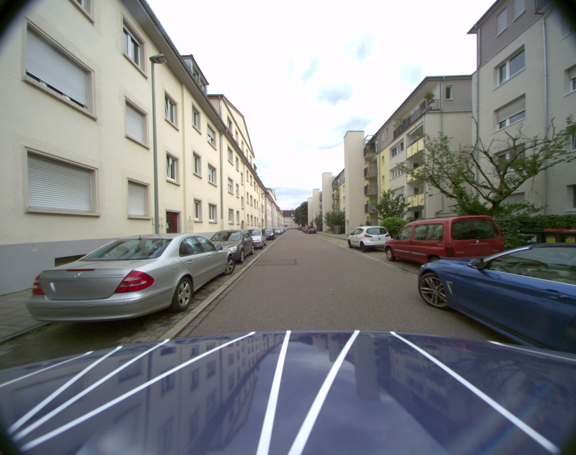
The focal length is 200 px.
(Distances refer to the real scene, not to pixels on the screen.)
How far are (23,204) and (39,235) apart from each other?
77 cm

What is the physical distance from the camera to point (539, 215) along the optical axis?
10677 mm

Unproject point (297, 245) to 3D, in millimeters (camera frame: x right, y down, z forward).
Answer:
(735, 1343, 17025)

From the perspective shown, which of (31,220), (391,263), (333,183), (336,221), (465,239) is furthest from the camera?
(333,183)

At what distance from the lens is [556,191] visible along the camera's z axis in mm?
9955

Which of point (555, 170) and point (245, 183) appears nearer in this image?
point (555, 170)

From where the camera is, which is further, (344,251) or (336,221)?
(336,221)

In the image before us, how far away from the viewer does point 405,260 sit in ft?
24.8

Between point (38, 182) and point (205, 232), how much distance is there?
31.5 ft

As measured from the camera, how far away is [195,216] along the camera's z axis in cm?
1358

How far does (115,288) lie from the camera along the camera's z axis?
8.91 feet

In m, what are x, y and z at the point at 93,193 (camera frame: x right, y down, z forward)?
(-6.20, -1.15, 6.41)

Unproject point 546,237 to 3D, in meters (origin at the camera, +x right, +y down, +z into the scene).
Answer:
(10.49, 0.30, 8.26)

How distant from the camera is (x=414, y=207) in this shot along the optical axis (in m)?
21.8

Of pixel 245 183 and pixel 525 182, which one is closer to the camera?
pixel 525 182

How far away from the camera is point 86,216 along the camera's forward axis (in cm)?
634

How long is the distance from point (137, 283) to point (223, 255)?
11.0ft

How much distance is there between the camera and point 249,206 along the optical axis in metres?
29.0

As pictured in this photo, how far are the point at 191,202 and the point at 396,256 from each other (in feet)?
38.6

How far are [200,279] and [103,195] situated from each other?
527 centimetres

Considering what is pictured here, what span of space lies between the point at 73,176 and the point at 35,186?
1033mm

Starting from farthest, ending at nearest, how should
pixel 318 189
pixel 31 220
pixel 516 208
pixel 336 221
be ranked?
pixel 318 189 → pixel 336 221 → pixel 516 208 → pixel 31 220

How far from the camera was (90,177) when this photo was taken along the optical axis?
638 cm
